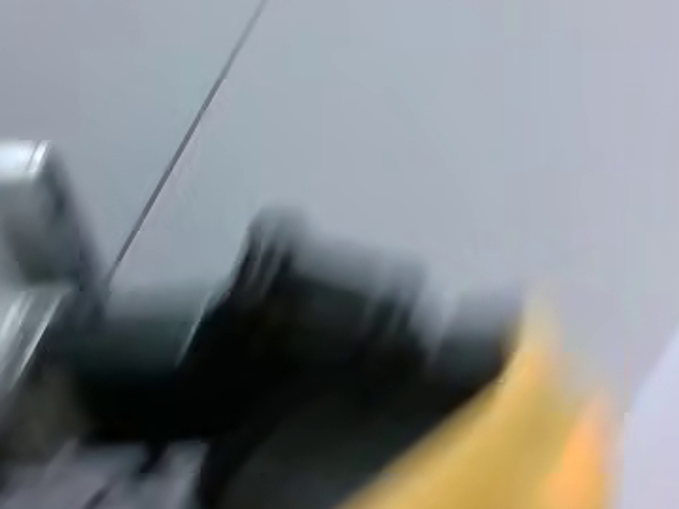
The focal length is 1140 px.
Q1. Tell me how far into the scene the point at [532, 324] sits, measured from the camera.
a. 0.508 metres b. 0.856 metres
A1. b

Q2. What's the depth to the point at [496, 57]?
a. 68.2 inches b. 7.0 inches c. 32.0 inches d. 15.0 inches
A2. c

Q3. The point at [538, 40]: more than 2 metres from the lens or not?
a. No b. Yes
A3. a

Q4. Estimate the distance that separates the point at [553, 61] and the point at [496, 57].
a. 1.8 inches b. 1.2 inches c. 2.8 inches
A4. a

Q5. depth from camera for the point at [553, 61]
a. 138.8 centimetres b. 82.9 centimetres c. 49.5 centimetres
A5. b

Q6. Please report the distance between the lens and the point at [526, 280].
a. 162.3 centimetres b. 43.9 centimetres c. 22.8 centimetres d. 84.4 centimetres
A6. d

